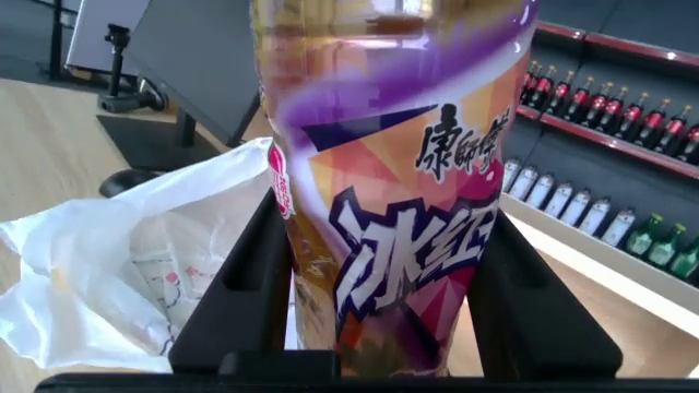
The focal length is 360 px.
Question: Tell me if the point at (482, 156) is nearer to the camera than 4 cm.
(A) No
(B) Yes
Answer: A

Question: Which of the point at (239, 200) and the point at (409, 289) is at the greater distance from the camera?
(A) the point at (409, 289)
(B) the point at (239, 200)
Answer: B

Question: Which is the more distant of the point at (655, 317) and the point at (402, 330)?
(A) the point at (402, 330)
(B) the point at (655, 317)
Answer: B

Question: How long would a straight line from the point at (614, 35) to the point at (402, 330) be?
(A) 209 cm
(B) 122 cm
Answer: A

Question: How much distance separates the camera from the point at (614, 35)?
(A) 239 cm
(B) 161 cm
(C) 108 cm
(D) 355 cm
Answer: B

